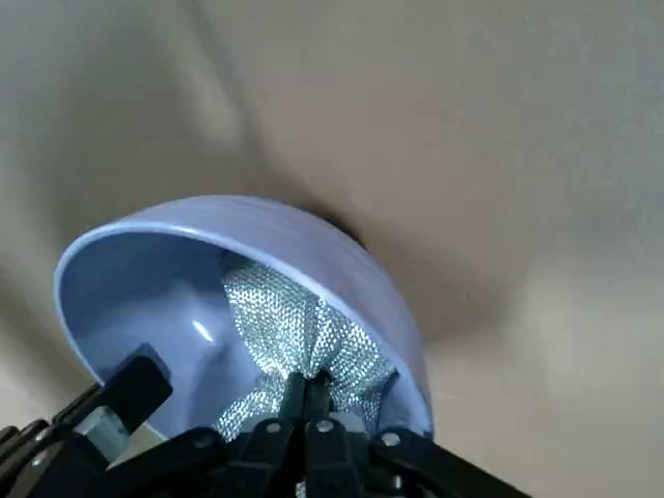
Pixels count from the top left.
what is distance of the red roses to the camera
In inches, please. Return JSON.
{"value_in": null}
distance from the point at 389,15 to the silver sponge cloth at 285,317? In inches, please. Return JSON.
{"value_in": 4.1}
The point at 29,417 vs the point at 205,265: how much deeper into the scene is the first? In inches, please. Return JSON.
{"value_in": 9.6}
